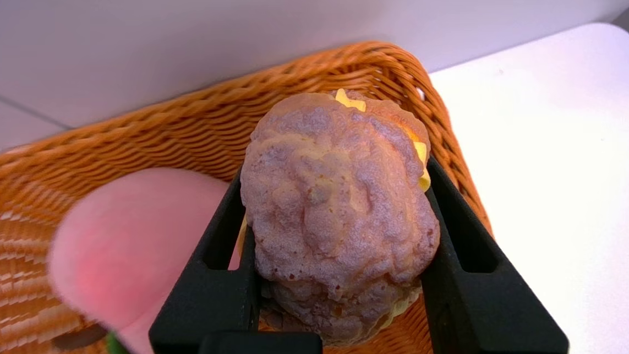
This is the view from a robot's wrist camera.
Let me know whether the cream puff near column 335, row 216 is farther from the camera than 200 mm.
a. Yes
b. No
b

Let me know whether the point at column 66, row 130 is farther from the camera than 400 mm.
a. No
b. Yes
a

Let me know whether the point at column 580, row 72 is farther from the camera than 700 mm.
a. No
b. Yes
a

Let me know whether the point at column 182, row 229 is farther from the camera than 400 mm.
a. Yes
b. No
b

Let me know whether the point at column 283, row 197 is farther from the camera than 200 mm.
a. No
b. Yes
a

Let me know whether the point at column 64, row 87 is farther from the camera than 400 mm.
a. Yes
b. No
b

